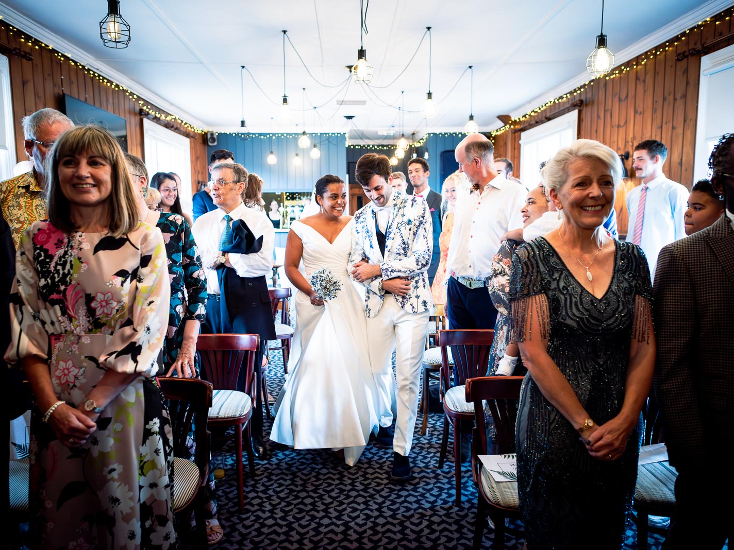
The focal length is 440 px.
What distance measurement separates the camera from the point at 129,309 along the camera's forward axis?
1.38m

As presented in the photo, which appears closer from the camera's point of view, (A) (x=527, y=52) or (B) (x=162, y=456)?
(B) (x=162, y=456)

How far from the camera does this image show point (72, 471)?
134 cm

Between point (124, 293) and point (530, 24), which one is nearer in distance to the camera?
point (124, 293)

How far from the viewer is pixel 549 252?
4.99ft

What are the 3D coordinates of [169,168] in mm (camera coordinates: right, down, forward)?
(-4552, -2462, 10079)

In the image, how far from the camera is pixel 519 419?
5.41 ft

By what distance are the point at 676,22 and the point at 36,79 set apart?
25.9ft

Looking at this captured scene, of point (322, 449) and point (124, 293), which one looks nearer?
point (124, 293)

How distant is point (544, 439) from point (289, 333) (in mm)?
2825

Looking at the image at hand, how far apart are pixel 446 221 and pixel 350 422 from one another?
7.35 ft

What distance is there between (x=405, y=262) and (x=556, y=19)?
176 inches

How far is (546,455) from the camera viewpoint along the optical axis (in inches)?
59.0

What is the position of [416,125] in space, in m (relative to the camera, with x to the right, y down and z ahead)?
(1.37, -4.18, 12.44)

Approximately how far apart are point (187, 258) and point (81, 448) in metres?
1.08

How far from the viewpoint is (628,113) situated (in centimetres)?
667

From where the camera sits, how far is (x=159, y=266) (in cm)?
143

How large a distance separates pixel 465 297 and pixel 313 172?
10045 millimetres

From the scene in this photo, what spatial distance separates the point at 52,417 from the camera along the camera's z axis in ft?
4.25

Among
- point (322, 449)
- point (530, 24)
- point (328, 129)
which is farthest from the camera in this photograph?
point (328, 129)

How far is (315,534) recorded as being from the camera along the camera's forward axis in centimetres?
225

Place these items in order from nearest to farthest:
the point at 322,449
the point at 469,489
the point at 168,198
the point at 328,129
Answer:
the point at 469,489, the point at 322,449, the point at 168,198, the point at 328,129

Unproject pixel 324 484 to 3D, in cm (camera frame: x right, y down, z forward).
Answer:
(-26, 130, 274)
